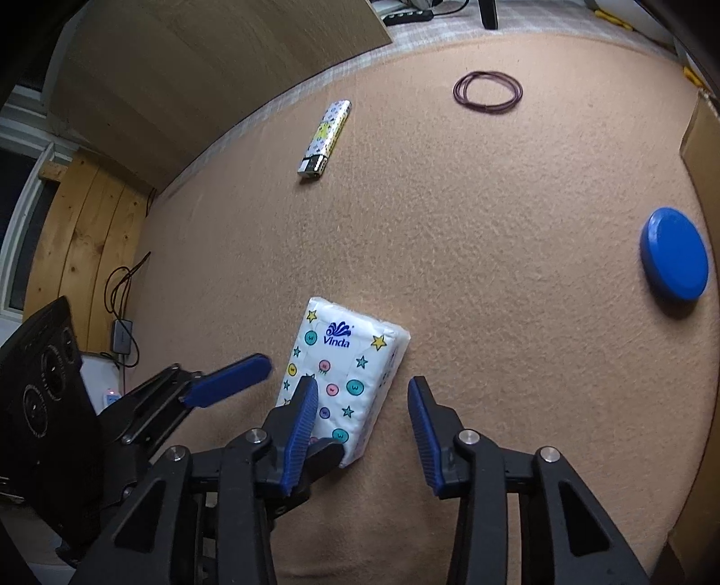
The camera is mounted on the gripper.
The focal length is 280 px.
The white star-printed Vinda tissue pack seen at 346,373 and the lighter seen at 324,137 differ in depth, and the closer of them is the white star-printed Vinda tissue pack.
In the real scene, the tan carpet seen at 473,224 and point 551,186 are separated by 0.053 metres, point to point.
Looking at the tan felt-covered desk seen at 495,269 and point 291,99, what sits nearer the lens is the tan felt-covered desk seen at 495,269.
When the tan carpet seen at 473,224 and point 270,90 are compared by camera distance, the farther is point 270,90.
